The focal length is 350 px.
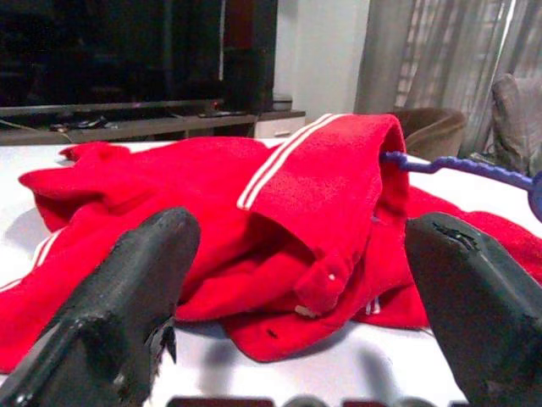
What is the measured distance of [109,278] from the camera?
0.214ft

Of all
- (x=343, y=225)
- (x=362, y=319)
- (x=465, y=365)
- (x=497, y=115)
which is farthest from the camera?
(x=497, y=115)

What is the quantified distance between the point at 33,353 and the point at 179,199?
0.17 metres

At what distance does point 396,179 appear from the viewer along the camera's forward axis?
247 millimetres

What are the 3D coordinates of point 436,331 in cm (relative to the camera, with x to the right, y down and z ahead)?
(4.1, 3.2, 8.6)

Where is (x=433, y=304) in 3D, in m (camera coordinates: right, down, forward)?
(0.041, 0.026, 0.087)

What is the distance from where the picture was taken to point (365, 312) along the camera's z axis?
210 millimetres

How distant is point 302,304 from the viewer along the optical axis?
172 mm

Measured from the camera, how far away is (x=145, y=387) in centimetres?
7.0

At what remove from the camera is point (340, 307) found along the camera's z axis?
0.18 m

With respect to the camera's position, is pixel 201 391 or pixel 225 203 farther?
pixel 225 203

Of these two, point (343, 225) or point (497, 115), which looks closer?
point (343, 225)

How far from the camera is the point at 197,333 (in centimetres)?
19.8

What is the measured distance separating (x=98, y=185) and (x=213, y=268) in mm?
129

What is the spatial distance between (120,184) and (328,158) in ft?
0.50

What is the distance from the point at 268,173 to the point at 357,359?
11.1cm

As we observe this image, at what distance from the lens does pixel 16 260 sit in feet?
0.91

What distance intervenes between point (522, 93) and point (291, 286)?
101.5 cm

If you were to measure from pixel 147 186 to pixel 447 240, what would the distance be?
8.20 inches

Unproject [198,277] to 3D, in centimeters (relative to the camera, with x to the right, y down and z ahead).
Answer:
(-3.8, 3.9, 17.7)

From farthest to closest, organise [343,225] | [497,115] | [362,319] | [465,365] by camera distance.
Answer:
[497,115] → [362,319] → [343,225] → [465,365]

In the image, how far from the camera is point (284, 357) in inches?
7.30

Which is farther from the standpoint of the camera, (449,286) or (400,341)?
(400,341)
